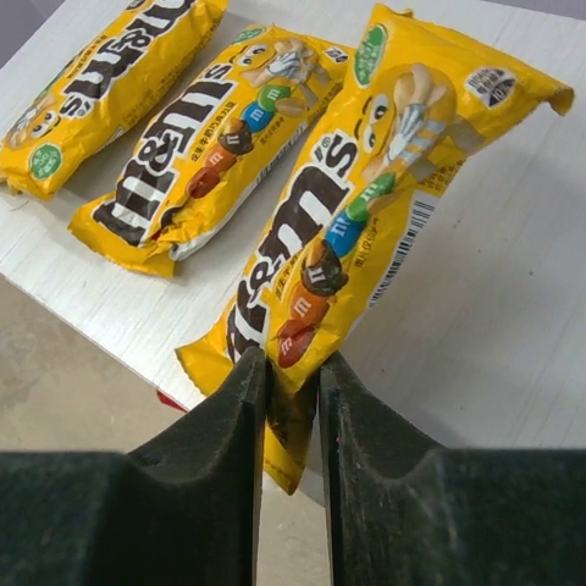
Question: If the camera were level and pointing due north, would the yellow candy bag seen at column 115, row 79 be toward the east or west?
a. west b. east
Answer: a.

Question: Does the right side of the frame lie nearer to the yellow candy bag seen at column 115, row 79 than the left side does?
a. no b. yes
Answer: a.

